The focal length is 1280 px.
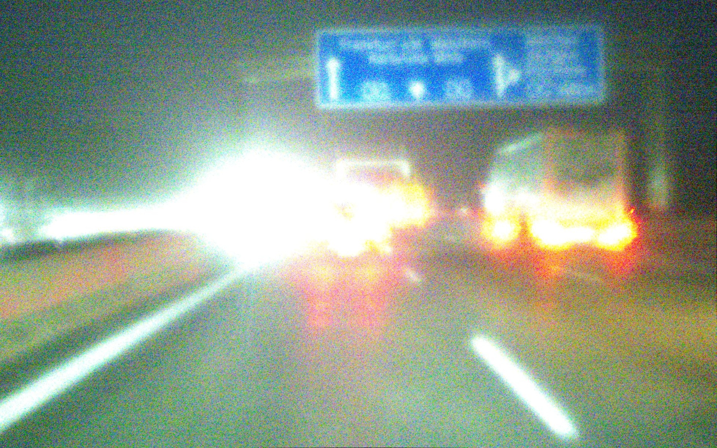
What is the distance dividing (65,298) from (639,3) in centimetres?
4544

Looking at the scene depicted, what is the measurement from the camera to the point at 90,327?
53.9 feet

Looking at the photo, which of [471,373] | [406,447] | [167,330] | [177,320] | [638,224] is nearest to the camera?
[406,447]

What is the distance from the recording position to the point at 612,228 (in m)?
38.9

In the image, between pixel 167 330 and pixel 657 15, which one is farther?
pixel 657 15

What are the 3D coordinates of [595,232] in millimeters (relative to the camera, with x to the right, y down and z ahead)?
(7311, 401, 39038)

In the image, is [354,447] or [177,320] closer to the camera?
[354,447]

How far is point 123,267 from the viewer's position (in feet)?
64.7

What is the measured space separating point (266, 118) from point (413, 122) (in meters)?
6.66

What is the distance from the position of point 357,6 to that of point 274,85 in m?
5.15

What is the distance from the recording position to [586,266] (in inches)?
1535

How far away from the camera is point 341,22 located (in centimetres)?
5757

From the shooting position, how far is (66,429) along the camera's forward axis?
9.11 metres

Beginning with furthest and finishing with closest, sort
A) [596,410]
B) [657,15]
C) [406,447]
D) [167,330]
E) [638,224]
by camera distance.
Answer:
[657,15] → [638,224] → [167,330] → [596,410] → [406,447]

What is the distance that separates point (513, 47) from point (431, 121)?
497 cm

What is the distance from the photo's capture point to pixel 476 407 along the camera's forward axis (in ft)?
32.5

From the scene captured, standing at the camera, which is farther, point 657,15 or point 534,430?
point 657,15

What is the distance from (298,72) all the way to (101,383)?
47.4 metres

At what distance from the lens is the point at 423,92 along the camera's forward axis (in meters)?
57.7

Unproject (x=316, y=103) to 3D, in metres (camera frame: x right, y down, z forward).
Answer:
(-1.79, -5.18, 57.67)

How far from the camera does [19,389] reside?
36.3ft

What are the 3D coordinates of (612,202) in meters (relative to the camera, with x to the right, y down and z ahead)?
(7.79, -0.50, 38.89)

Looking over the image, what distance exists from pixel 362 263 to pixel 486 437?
75.1ft
